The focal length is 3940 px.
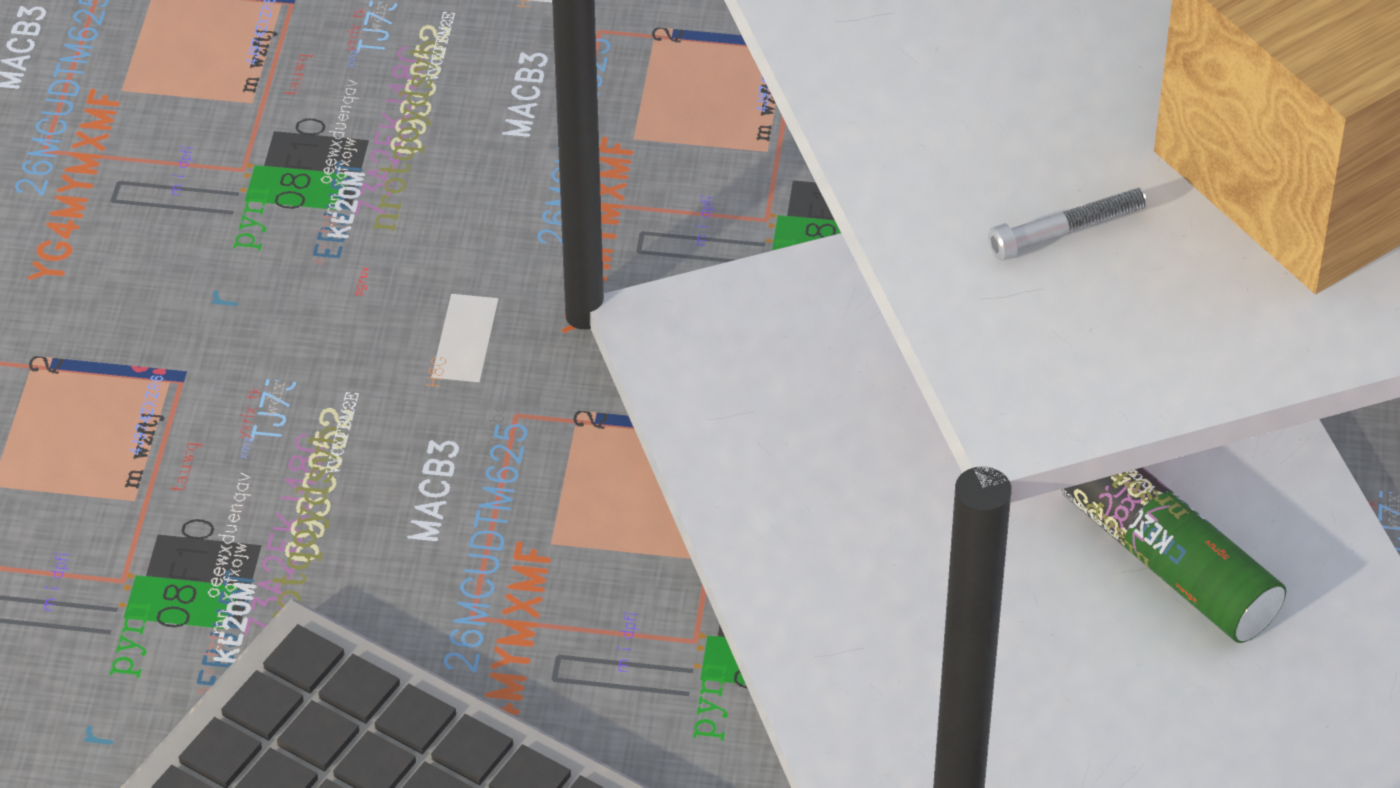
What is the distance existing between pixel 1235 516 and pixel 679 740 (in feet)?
0.578

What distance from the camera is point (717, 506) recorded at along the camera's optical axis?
1.138 meters

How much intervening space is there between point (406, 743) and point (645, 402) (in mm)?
144

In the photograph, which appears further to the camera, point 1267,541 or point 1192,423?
point 1267,541

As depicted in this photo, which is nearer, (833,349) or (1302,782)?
(1302,782)

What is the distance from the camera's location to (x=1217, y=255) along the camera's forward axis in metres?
0.869

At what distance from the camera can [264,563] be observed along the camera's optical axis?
1.135m

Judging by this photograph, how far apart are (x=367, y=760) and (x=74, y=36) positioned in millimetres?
321

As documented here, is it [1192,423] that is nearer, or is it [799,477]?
[1192,423]

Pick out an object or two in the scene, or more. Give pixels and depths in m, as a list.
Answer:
- battery (1183, 550): 1.103 m

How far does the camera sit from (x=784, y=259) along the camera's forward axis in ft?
3.944

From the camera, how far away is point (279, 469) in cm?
115.8

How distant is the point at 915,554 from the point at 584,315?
134 mm

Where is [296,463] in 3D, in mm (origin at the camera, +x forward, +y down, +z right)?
(1159, 20, -119)

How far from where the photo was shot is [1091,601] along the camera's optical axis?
111.5 cm

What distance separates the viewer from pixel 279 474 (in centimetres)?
115.6

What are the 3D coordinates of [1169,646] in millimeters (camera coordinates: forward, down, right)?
(1105, 71, 132)

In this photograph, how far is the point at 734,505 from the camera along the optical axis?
3.736 ft
